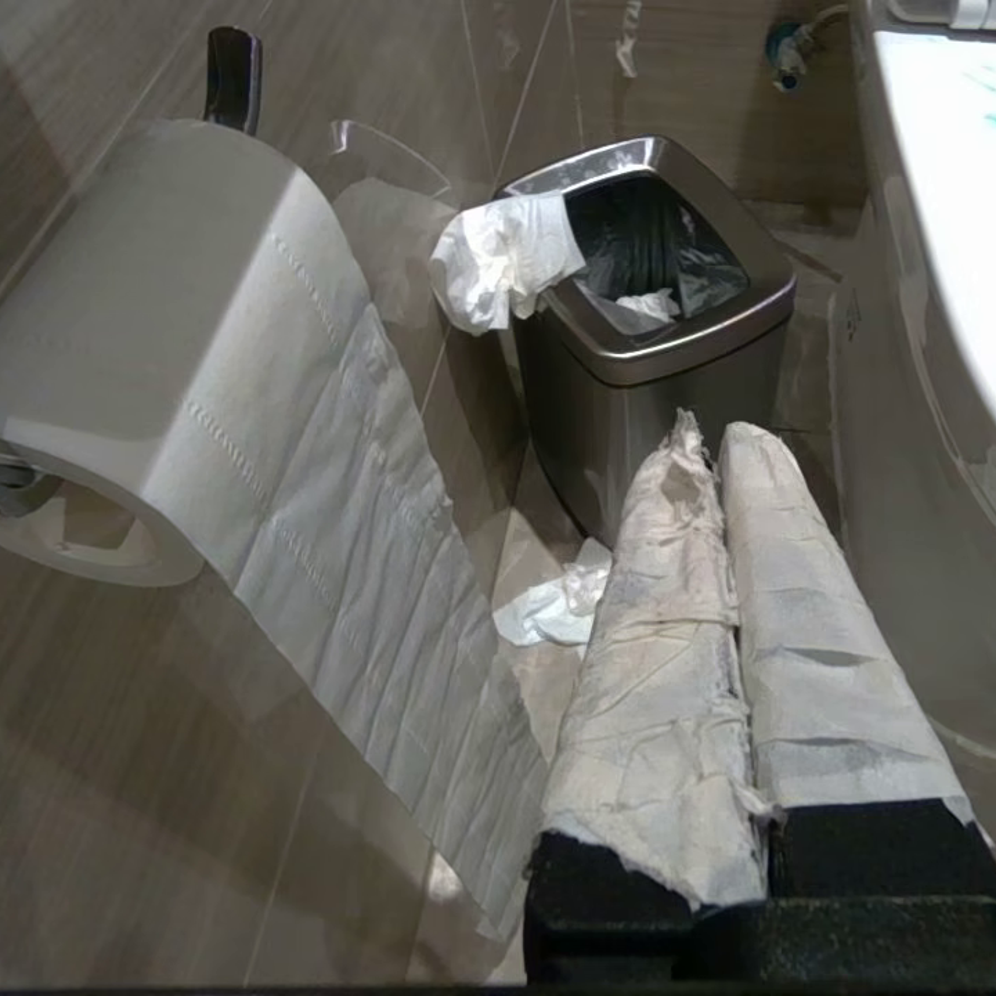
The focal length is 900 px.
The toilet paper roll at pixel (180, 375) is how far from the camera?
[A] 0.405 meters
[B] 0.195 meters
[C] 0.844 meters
[B] 0.195 meters
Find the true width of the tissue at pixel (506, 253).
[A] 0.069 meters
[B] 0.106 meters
[B] 0.106 meters
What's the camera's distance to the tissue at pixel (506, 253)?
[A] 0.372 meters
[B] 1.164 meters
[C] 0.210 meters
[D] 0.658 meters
[D] 0.658 meters
